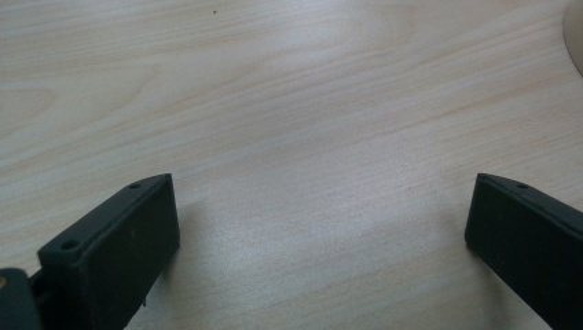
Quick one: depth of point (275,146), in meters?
0.125 m

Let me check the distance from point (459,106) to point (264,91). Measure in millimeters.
88 mm

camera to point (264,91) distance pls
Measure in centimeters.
13.5 cm

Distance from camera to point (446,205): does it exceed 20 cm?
No

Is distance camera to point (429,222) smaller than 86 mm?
No

